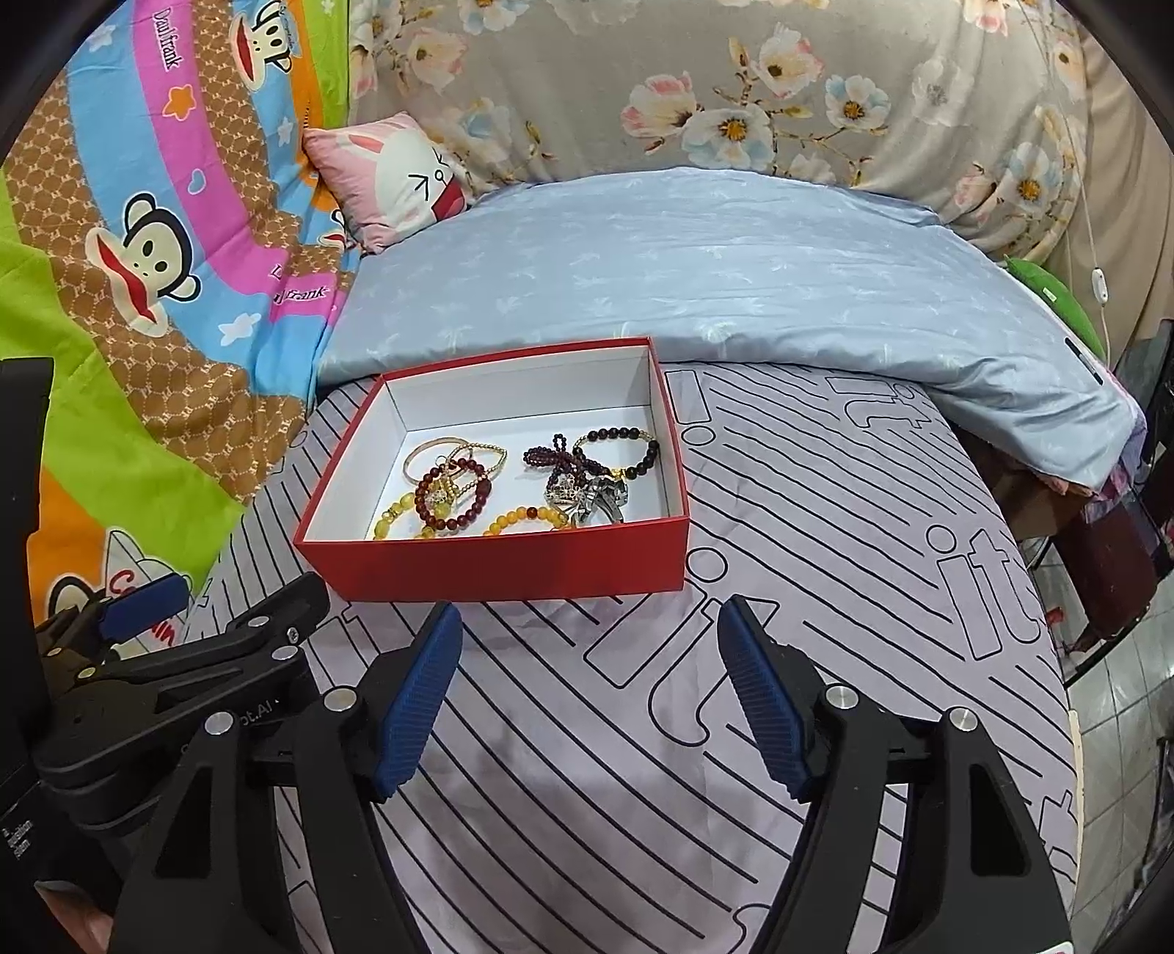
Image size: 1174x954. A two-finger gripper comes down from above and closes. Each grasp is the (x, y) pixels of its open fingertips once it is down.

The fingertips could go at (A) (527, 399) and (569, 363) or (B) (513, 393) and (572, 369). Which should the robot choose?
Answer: A

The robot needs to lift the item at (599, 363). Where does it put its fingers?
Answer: [[643, 466], [701, 465]]

